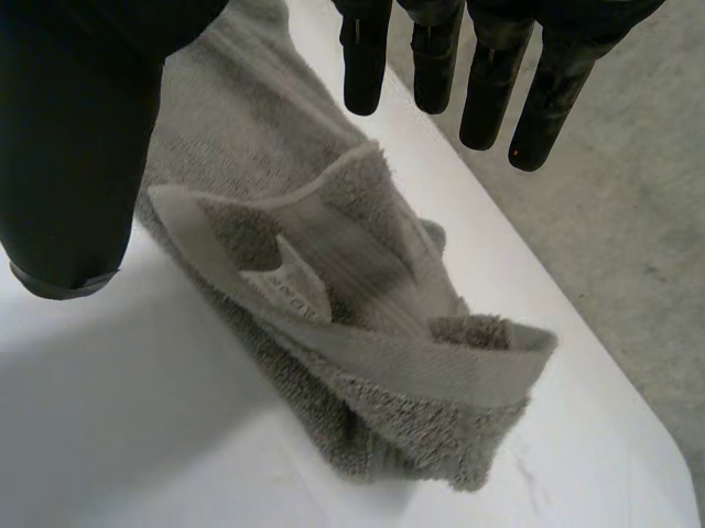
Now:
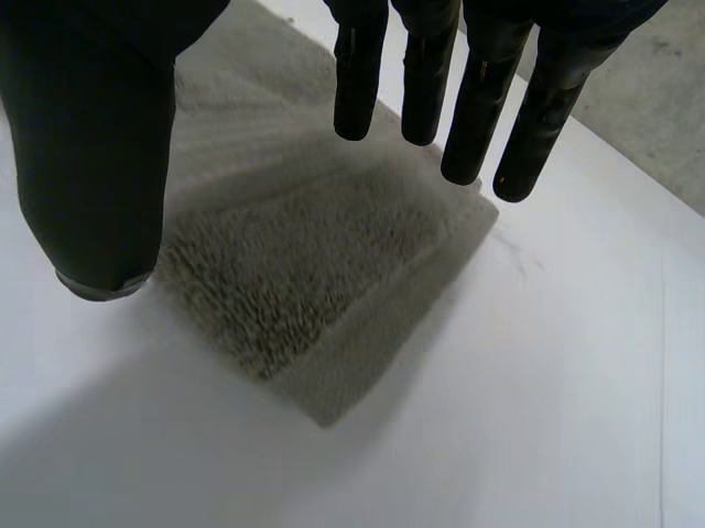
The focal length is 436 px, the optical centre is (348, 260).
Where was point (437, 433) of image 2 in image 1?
out of view
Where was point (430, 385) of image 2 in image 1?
out of view
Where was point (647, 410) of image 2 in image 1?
out of view
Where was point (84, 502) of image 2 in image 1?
out of view
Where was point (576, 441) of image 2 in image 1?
out of view
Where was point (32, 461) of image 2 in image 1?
out of view
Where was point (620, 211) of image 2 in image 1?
[600, 419]
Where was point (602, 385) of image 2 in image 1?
out of view
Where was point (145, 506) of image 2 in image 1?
out of view
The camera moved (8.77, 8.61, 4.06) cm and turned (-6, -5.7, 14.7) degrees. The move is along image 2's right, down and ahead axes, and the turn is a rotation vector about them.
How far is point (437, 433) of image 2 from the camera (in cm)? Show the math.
Match in image 1: out of view, so can't triangulate
Estimated depth ≈ 15.1 cm
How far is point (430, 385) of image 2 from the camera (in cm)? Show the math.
Match in image 1: out of view, so can't triangulate
Estimated depth ≈ 16.3 cm
